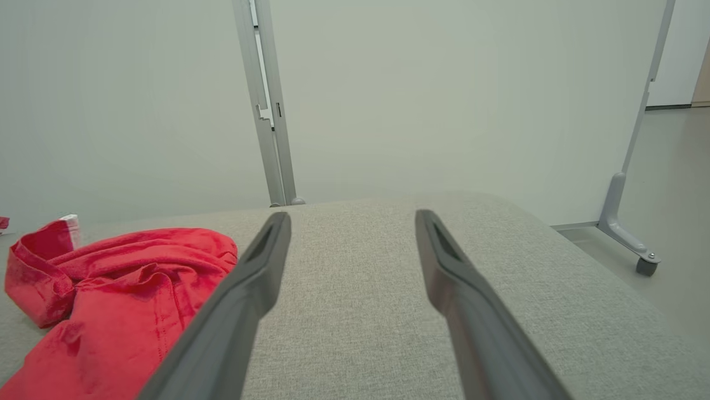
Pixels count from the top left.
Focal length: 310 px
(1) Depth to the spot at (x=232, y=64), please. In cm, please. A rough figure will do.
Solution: 71 centimeters
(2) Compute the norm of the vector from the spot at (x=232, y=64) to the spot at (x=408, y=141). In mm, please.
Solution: 473 millimeters
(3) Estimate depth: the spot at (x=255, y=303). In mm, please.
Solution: 78 millimeters
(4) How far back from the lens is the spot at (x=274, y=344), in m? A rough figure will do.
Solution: 0.27 meters
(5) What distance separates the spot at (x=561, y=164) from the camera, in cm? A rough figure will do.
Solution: 91 centimeters
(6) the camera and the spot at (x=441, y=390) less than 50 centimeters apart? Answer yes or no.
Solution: yes
